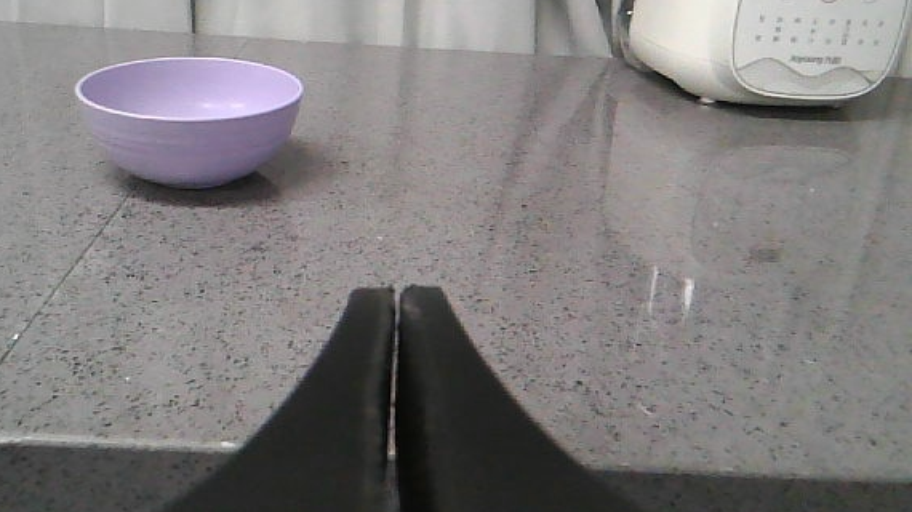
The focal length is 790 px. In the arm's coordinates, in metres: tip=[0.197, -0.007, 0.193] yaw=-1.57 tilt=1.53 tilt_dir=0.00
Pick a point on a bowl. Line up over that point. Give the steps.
Bowl: at (189, 120)
Going straight down, the gripper lands: below the image
Offset right in the image ≈ -0.105 m
Offset up in the image ≈ 0.302 m
Image right, in the arm's axes = (cos(yaw), sin(yaw)) = (cos(-1.57), sin(-1.57)) = (0.001, -1.000)
Image up, in the arm's axes = (-sin(yaw), cos(yaw)) = (1.000, 0.001)
Move = offset right · image right + offset up · image up = -0.105 · (0.001, -1.000) + 0.302 · (1.000, 0.001) = (0.302, 0.105) m
Target = tip + move = (0.197, -0.007) + (0.302, 0.105) = (0.499, 0.098) m
Distance to move = √(0.302² + 0.105²) = 0.320 m
Lined up before moving (within 0.02 m)? 0.320 ≥ 0.02, so no
